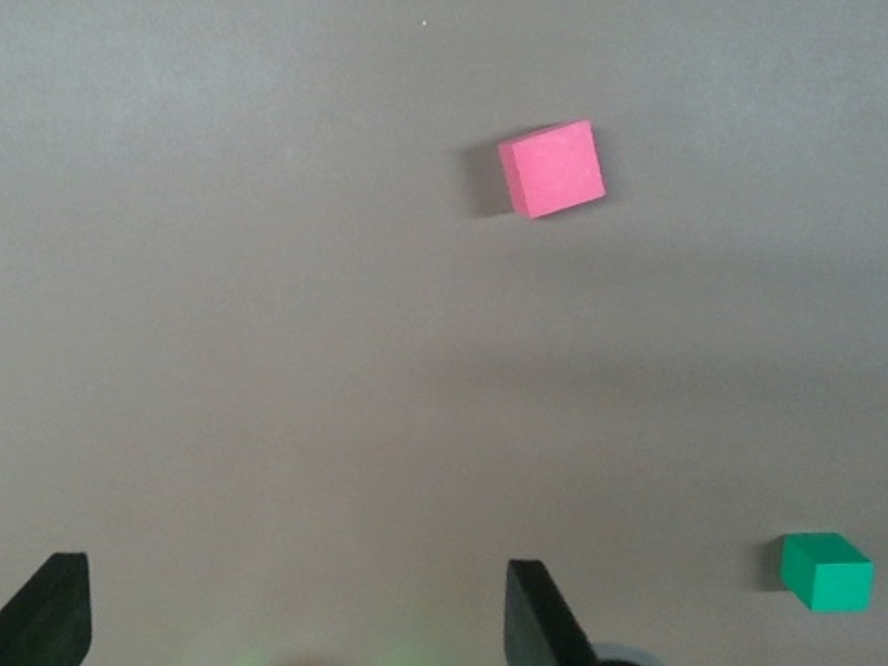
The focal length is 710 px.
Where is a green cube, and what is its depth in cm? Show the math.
Location: (825, 572)
Opposite edges: (826, 533), (826, 610)
Size in the image = 610 - 533 = 77 px
Real size ≈ 6.9 cm
Depth = focal length × real size / size in the image = 710 × 6.9 / 77 = 63.6 cm
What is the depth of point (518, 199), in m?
0.576
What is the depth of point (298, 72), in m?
0.582
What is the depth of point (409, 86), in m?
0.581
